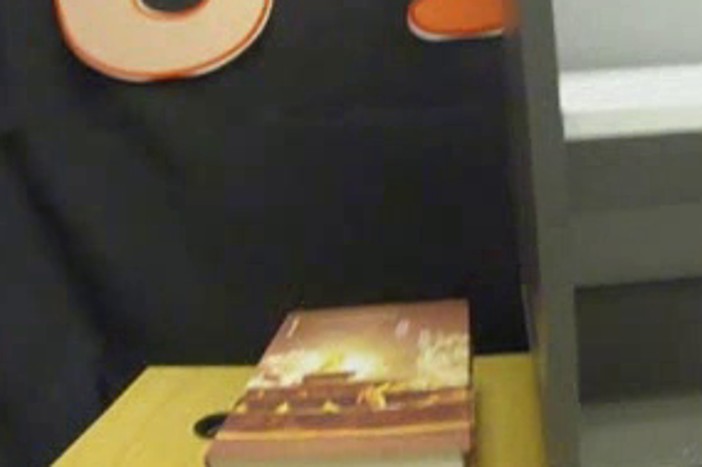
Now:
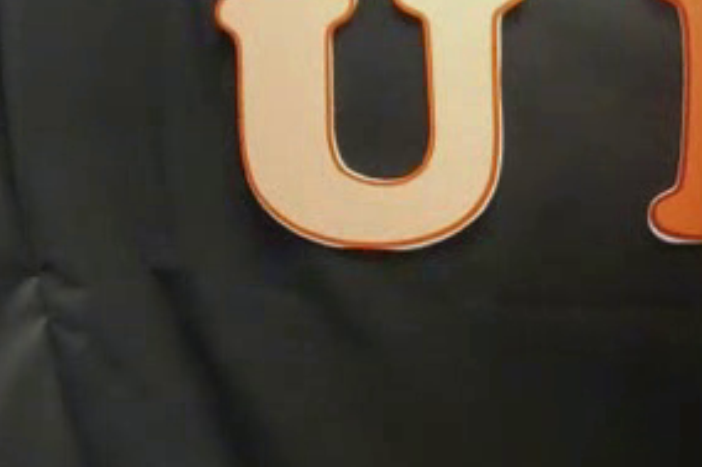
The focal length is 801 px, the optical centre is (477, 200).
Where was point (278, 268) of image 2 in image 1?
[95, 111]
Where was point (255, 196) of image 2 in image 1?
[69, 45]
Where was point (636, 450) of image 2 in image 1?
[426, 248]
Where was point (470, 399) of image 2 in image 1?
[268, 209]
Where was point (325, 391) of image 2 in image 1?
[142, 219]
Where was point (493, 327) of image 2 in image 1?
[278, 138]
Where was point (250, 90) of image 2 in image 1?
out of view
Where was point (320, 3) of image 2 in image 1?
out of view
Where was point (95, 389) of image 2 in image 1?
out of view
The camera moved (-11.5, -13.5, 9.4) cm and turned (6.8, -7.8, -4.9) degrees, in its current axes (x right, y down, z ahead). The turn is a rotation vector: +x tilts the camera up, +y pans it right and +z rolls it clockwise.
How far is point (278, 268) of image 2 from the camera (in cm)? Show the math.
In image 1: (95, 111)
Lens distortion: too large to triangulate
Estimated depth ≈ 86.4 cm
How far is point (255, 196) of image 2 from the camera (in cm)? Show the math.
In image 1: (69, 45)
Lens distortion: too large to triangulate
Estimated depth ≈ 85.1 cm
